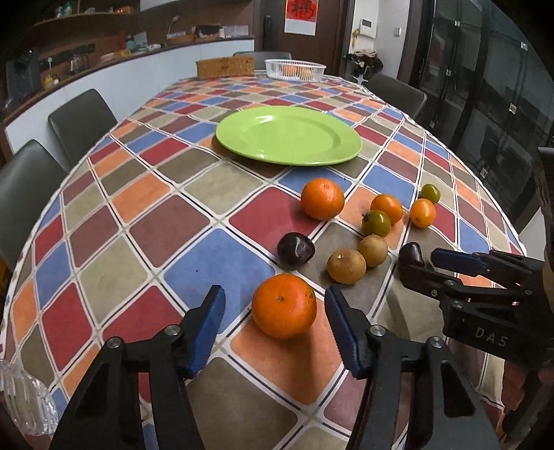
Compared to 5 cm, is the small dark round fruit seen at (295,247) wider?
no
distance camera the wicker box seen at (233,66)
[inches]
The wicker box seen at (233,66) sits about 27.0 in away.
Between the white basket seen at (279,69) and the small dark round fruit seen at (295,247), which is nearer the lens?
Closer: the small dark round fruit
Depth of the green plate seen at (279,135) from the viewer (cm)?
I'd estimate 30.2 cm.
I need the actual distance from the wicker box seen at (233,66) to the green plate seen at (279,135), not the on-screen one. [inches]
Around 27.9 in.
